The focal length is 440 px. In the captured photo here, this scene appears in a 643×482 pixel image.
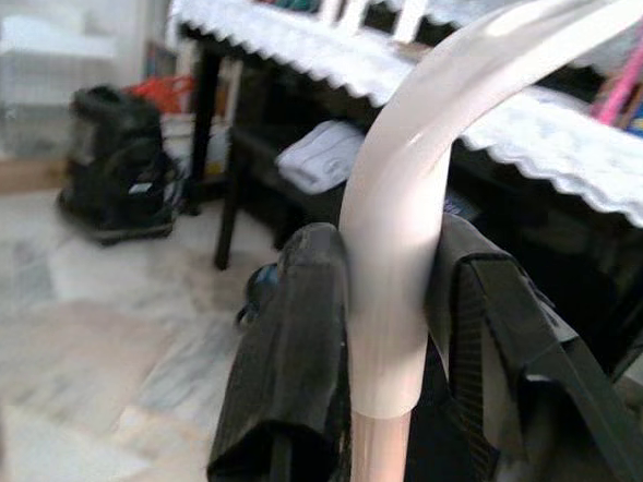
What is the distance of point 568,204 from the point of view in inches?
30.83

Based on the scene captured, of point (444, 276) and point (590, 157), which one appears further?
point (590, 157)

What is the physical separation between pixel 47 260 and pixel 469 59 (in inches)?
53.08

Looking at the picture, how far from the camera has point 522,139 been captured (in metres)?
0.802

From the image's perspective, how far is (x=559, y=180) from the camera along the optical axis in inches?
30.56

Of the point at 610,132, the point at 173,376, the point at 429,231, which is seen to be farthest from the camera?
the point at 173,376

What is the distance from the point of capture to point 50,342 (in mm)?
965

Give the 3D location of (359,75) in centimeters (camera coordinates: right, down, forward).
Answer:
(8.6, -37.0, 97.2)

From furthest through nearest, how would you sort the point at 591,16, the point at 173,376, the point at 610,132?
the point at 173,376 → the point at 610,132 → the point at 591,16

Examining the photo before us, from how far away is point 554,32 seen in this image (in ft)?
0.203

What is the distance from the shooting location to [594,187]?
2.458 ft

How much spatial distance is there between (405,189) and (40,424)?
993 mm

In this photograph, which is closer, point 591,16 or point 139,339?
point 591,16

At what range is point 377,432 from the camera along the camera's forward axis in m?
0.110

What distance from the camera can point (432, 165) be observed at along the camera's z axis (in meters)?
0.075

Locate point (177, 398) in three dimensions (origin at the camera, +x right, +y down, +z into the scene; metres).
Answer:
(-0.308, 0.337, 0.937)

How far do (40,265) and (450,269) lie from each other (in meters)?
1.321

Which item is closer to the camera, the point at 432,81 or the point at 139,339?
the point at 432,81

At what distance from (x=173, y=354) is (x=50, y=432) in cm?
27.4

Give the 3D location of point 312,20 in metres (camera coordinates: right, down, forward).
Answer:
(-0.021, -0.562, 1.107)

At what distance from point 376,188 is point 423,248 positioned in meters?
0.016

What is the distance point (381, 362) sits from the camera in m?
0.098

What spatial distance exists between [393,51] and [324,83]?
178 mm
